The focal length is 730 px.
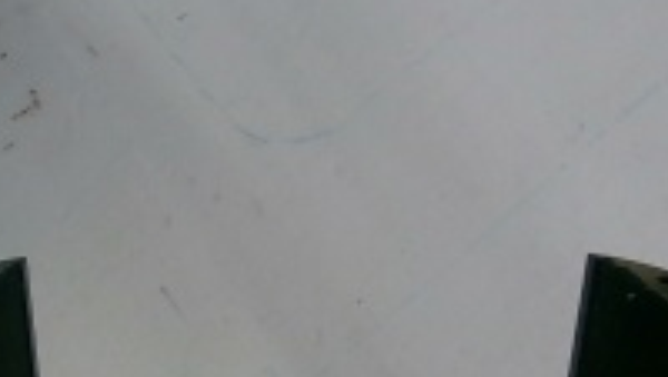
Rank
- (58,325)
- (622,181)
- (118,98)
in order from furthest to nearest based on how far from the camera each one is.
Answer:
(622,181)
(118,98)
(58,325)

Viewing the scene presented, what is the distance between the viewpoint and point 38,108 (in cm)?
28.2

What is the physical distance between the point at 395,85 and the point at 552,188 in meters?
0.08

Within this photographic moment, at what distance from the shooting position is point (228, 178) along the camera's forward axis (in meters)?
0.29

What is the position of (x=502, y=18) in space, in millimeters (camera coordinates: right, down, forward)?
(69, -70, 324)

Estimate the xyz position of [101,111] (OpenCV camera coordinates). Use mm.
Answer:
(-94, -31, 287)

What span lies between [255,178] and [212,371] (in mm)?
79

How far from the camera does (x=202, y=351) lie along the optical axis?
275mm

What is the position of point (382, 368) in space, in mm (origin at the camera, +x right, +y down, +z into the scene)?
(18, 71, 286)

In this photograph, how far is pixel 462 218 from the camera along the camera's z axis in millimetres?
304

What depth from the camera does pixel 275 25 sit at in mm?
307

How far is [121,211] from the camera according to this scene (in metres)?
0.28

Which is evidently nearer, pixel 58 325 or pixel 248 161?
pixel 58 325

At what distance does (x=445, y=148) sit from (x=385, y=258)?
0.05 m

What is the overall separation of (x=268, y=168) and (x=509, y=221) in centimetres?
10.0

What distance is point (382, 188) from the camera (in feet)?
0.99

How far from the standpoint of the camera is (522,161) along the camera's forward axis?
31.3 centimetres

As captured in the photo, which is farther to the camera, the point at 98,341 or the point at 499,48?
the point at 499,48

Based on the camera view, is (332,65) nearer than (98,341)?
No

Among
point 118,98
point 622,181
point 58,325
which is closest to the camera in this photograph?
point 58,325

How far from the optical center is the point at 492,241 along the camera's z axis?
304 mm

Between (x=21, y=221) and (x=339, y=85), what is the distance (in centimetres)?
13.9
